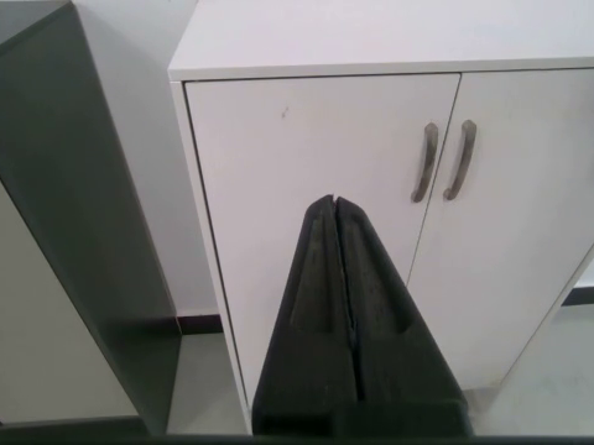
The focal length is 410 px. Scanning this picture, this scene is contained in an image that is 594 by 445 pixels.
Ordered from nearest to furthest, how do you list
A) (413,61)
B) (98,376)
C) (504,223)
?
(413,61), (504,223), (98,376)

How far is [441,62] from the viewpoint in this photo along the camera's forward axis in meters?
0.351

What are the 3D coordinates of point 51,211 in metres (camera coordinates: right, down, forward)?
(-0.278, -0.012, 0.462)

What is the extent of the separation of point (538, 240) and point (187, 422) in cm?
76.2

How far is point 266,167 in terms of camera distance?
0.403 meters

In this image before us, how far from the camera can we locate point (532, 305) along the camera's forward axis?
22.98 inches

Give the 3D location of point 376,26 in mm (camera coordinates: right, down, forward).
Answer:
(82, -204, 425)

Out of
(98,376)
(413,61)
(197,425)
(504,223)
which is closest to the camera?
(413,61)

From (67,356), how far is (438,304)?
538 mm

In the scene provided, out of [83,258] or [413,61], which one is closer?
[413,61]

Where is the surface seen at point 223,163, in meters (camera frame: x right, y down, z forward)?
(-0.071, -0.056, 0.395)

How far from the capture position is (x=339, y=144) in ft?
1.287

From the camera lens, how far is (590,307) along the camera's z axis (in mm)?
1042

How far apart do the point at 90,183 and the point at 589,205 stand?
0.629 m

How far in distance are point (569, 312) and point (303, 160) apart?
0.984 meters

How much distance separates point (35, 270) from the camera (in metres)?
0.471

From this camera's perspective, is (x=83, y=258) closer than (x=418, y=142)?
No

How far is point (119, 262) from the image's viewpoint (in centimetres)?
64.9

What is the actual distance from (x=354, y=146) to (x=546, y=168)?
211mm

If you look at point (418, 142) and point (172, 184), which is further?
point (172, 184)

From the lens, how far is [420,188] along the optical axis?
1.405 ft

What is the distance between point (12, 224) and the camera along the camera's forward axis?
0.426 metres

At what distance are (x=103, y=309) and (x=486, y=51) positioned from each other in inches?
22.33
